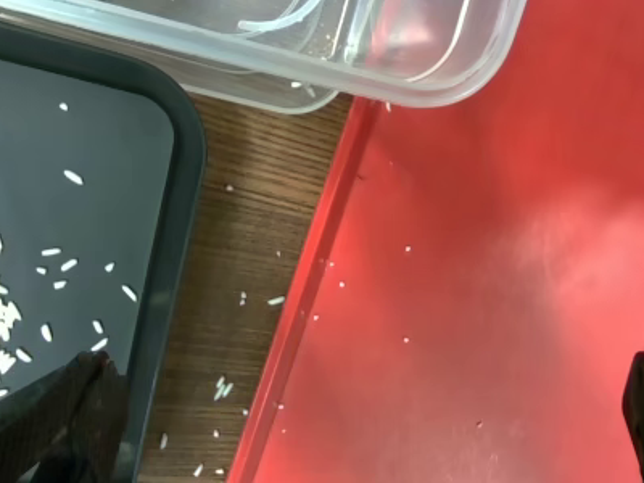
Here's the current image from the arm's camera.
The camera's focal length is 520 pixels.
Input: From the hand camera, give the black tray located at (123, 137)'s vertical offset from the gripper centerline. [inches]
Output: Up: 0.4 inches.
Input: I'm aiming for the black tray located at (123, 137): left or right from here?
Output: Left.
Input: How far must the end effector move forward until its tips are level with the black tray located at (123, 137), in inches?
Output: 3.9 inches.
